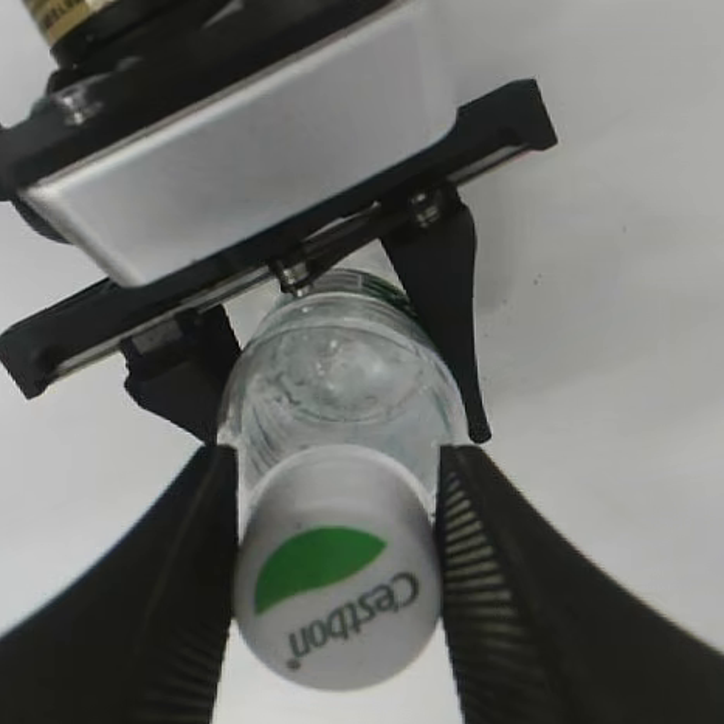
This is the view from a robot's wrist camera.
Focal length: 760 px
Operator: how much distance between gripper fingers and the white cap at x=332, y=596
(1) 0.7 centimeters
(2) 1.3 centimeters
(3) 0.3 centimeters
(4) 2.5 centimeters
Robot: 4
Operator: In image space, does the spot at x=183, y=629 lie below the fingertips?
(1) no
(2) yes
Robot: 2
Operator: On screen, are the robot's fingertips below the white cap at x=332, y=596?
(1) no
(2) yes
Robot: 1
